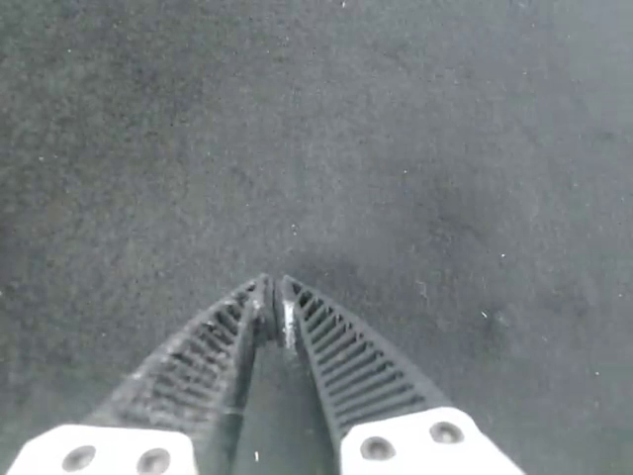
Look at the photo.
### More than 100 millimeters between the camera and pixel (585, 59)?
Yes

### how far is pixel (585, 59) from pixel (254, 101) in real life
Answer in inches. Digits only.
7.1

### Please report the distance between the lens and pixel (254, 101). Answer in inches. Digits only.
7.2

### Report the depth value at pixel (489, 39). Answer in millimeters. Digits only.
224

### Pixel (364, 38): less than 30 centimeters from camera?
Yes

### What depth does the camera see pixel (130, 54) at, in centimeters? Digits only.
17.3

